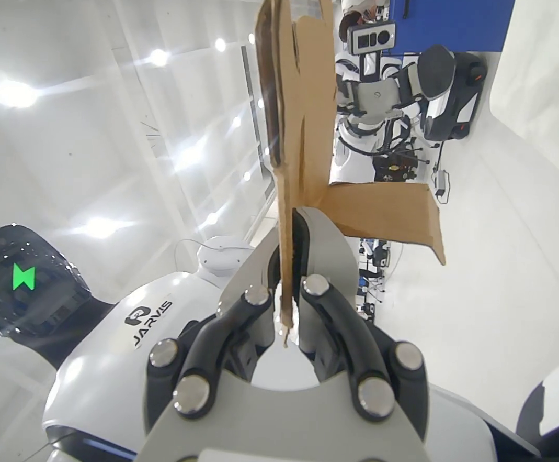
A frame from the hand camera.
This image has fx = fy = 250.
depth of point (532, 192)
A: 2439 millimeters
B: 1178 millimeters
B

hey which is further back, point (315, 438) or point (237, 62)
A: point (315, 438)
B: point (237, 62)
B

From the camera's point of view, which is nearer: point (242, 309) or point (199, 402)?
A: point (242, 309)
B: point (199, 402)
B

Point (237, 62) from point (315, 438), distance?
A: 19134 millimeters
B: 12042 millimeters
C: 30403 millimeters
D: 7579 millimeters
D

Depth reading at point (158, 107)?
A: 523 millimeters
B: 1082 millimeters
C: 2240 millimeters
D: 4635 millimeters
D

